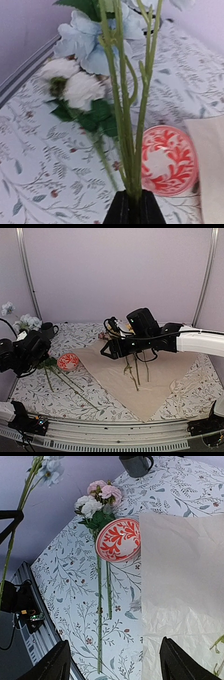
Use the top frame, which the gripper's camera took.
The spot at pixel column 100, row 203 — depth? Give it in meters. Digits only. 0.288
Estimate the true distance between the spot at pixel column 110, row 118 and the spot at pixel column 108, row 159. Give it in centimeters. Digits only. 7.0
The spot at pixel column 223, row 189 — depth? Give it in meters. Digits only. 0.319
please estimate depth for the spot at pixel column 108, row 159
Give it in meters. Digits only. 0.323
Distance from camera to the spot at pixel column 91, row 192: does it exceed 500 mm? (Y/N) N
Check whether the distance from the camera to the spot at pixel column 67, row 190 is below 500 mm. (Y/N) Y
